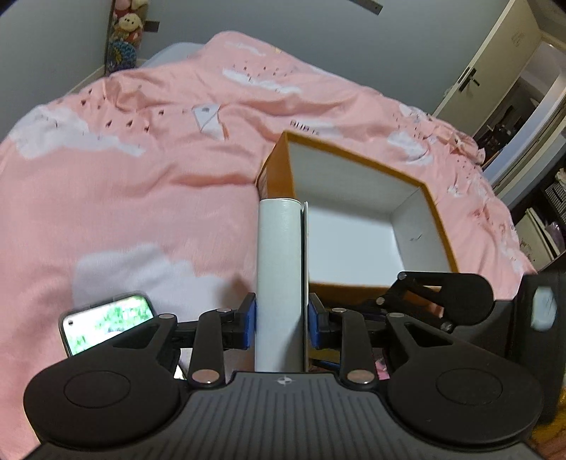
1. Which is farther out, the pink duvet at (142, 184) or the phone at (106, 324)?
the pink duvet
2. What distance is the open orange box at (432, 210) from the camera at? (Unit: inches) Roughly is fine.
17 in
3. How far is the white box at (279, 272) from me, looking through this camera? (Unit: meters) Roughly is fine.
0.13 m
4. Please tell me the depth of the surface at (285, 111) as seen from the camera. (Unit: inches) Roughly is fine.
23 in
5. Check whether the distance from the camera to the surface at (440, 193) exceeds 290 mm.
yes
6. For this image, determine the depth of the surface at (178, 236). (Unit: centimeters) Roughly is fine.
22 cm
